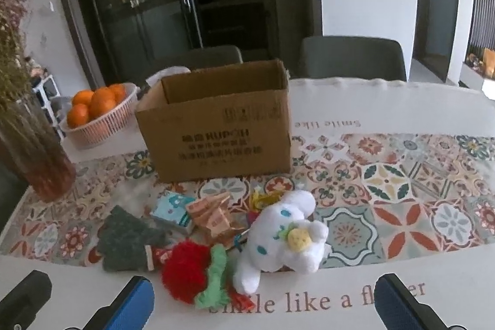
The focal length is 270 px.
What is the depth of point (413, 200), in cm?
38.3
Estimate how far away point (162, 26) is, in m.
1.329
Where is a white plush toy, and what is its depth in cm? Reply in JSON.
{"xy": [281, 238], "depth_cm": 29.2}
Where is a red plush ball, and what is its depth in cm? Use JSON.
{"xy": [183, 273], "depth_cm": 28.0}
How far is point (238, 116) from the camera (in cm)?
36.4
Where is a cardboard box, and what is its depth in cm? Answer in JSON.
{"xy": [214, 121], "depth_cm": 37.0}
